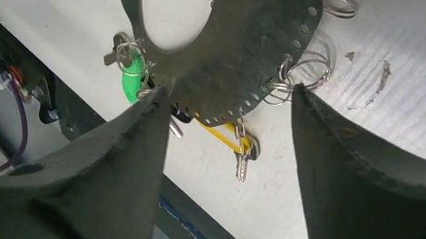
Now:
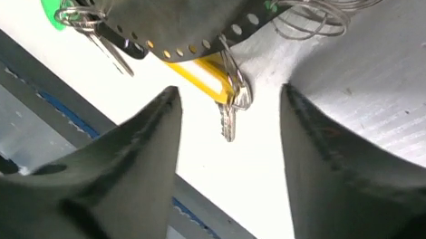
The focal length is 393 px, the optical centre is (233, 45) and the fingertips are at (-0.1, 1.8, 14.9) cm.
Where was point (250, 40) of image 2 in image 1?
[255, 110]
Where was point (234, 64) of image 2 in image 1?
[246, 126]
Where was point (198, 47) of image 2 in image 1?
[227, 115]
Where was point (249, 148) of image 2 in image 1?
[258, 189]
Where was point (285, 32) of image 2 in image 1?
[275, 103]
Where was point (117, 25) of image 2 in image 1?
[175, 102]
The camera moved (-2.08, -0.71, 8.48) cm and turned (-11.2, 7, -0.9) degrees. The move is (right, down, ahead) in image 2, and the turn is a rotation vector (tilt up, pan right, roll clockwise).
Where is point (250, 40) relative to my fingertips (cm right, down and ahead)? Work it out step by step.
Same point in image 1: (255, 110)
Lens distortion: small
Corrected for the turn = (255, 110) rotated by (11.2, -7, 0.9) degrees = (206, 32)
Parallax in x = 206 - 250 = -44 px
Pixels from centre = 206 - 233 = -27 px
Depth = (focal length * move right - pixels from centre * move ahead) / parallax = (393 * (-2.08) - (-27) * 8.48) / (-44) = (-817.44 - (-228.96)) / (-44) = -588.48 / (-44) = 13.4 cm
Right of the camera = (x - centre x) * depth / focal length = (250 - 233) * 13.4 / 393 = 0.6 cm
Down from the camera = (y - centre y) * depth / focal length = (40 - 45) * 13.4 / 393 = -0.2 cm
From the fingertips = (right, down, depth) - fingertips = (0.6, -0.2, 13.4) - (-0.1, 1.8, 14.9) = (0.7, -2.0, -1.5) cm
Between the fingers? no
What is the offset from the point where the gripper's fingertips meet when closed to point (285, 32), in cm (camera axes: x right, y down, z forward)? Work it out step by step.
Same point in image 1: (275, 103)
Lens distortion: small
Corrected for the turn = (275, 103) rotated by (11.2, -7, 0.9) degrees = (226, 26)
Parallax in x = 226 - 285 = -59 px
Pixels from centre = 226 - 233 = -7 px
Depth = (focal length * move right - pixels from centre * move ahead) / parallax = (393 * (-2.08) - (-7) * 8.48) / (-59) = (-817.44 - (-59.36)) / (-59) = -758.08 / (-59) = 12.8 cm
Right of the camera = (x - centre x) * depth / focal length = (285 - 233) * 12.8 / 393 = 1.7 cm
Down from the camera = (y - centre y) * depth / focal length = (32 - 45) * 12.8 / 393 = -0.4 cm
From the fingertips = (right, down, depth) - fingertips = (1.7, -0.4, 12.8) - (-0.1, 1.8, 14.9) = (1.8, -2.2, -2.1) cm
Between the fingers? no
